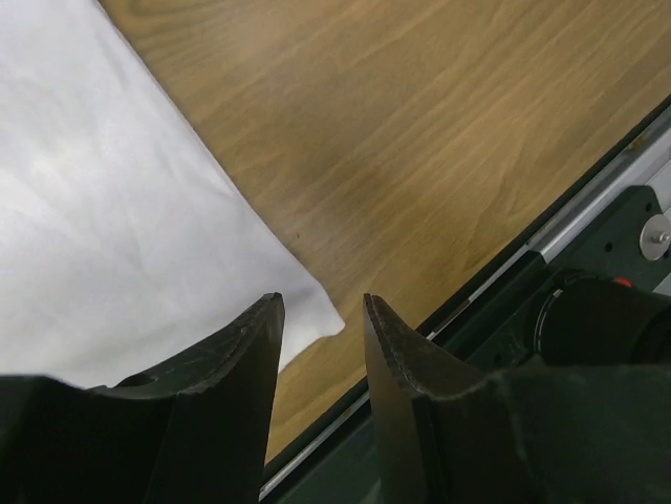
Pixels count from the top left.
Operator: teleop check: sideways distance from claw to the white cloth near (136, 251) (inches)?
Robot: 3.0 in left.
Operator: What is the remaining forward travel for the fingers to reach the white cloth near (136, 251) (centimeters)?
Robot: 2.5 cm.
